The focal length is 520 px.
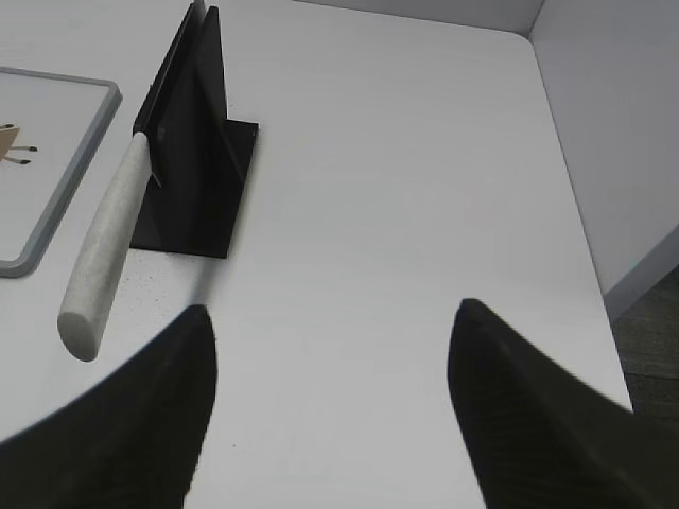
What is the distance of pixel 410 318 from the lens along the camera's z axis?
15.78 inches

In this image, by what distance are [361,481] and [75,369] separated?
0.200m

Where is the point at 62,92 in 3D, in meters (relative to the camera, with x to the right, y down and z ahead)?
(-0.265, -0.135, 0.497)

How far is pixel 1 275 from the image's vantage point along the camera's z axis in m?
0.379

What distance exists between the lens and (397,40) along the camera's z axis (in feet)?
2.053

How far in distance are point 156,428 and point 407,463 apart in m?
0.289

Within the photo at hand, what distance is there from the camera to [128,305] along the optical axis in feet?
1.246

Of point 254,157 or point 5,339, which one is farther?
point 254,157

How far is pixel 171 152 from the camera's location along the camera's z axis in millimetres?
340

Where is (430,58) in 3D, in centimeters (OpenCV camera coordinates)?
(10.4, -20.6, 61.2)

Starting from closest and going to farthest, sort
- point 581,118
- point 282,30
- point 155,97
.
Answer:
1. point 155,97
2. point 581,118
3. point 282,30

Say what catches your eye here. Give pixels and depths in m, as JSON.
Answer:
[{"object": "handle", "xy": [104, 249], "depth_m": 0.266}, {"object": "stand", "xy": [196, 159], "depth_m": 0.400}]

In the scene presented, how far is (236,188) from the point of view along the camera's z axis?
45.4cm

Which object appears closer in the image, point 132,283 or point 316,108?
point 132,283

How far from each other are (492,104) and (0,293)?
49.1 cm

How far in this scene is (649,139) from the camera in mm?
404

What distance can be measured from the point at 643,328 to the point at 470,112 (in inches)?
38.29

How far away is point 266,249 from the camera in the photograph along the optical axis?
0.424 meters
